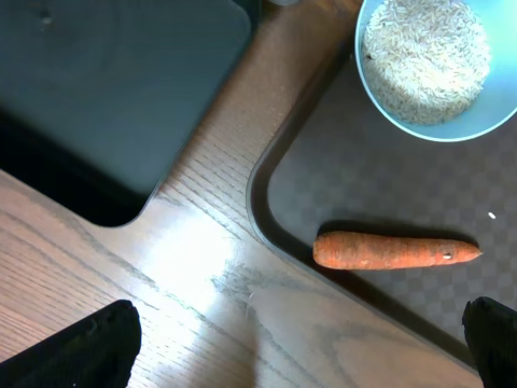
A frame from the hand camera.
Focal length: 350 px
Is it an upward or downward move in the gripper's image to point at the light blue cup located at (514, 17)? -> up
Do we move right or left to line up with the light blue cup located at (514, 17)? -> right
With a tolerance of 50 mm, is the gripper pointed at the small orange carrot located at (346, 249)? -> no
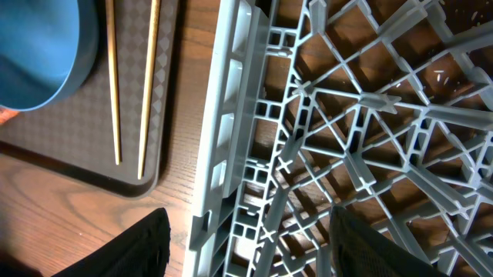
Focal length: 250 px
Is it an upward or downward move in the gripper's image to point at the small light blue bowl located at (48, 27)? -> up
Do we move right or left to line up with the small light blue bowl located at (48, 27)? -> left
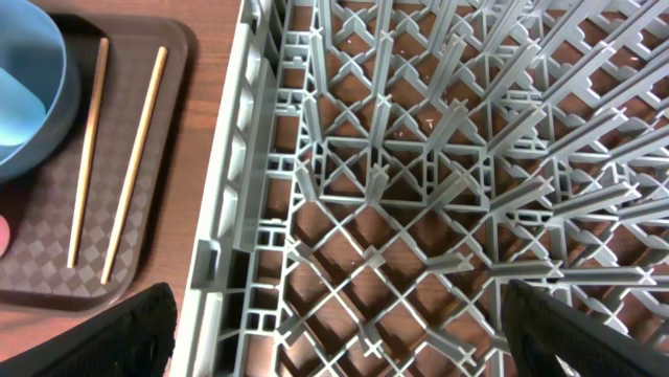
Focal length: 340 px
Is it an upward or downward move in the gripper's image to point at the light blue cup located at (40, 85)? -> up
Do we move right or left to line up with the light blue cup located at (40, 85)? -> left
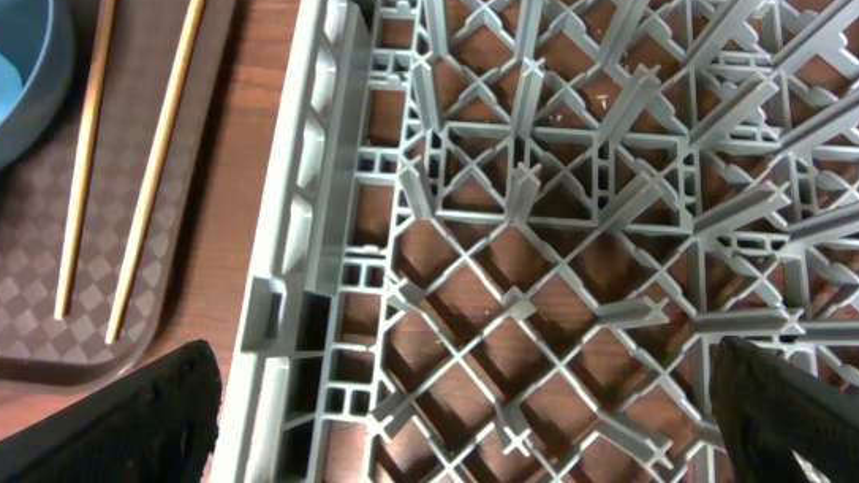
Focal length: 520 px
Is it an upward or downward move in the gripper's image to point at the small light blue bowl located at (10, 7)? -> up
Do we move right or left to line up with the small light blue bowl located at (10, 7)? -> left
